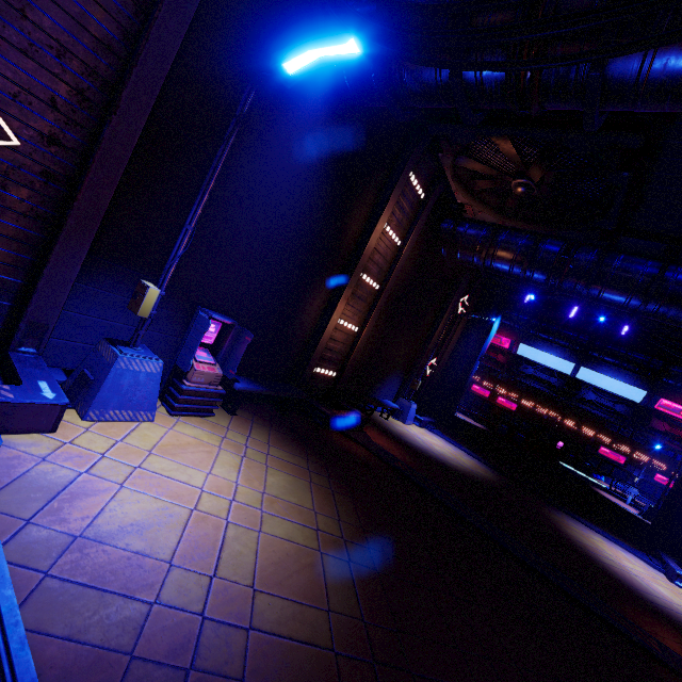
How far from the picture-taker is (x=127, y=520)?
3639 mm

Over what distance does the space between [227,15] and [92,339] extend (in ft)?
19.3

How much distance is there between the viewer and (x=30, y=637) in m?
2.35

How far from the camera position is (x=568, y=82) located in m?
4.80

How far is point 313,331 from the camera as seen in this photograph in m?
10.5

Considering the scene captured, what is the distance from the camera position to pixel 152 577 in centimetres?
318

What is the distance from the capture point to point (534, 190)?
29.6 feet

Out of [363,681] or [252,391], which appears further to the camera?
[252,391]

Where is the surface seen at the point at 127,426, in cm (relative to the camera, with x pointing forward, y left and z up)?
(527, 330, -133)

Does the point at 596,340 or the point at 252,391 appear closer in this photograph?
the point at 252,391

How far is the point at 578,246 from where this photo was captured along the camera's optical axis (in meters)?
11.4

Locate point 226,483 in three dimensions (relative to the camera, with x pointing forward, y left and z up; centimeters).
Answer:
(509, 171, -212)

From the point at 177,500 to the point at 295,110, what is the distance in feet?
24.6

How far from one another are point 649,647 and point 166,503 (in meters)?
8.83

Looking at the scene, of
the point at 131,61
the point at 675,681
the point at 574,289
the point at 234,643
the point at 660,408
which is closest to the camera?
the point at 234,643

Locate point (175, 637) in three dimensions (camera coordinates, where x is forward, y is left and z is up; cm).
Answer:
(278, 135, -242)

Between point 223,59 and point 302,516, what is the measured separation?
7.61 meters

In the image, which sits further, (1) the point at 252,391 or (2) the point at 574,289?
(2) the point at 574,289

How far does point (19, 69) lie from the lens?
160 inches

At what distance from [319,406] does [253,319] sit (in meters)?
3.24

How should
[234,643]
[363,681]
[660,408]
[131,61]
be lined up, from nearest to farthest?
[234,643] → [363,681] → [131,61] → [660,408]

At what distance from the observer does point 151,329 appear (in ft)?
22.0

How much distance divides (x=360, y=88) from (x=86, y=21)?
4.59 meters
